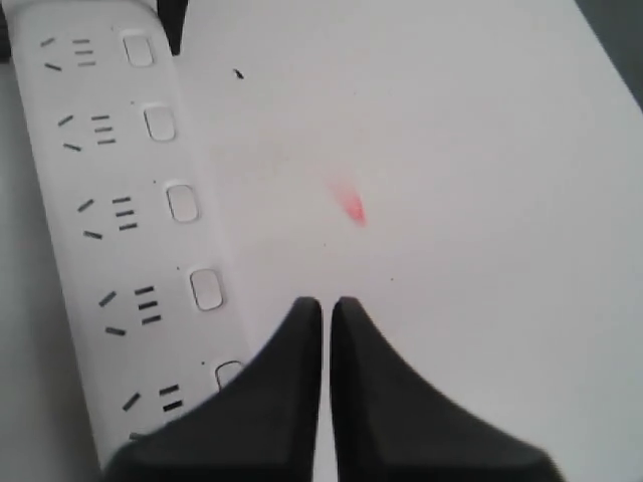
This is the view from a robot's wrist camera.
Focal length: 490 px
Determine whether the surface at (59, 44) is positioned farther from the camera than the surface at (164, 356).
(a) No
(b) Yes
b
If I'm looking through this camera, how far away is the switches at (182, 201)?
(a) 11 cm
(b) 16 cm
(c) 7 cm
(d) 23 cm
d
I'm trying to tell which is farther from the camera, the surface at (158, 152) or the surface at (284, 149).
(a) the surface at (158, 152)
(b) the surface at (284, 149)
b
Let me know the depth of the surface at (435, 16).
(a) 37 cm
(b) 24 cm
(c) 10 cm
(d) 15 cm
a
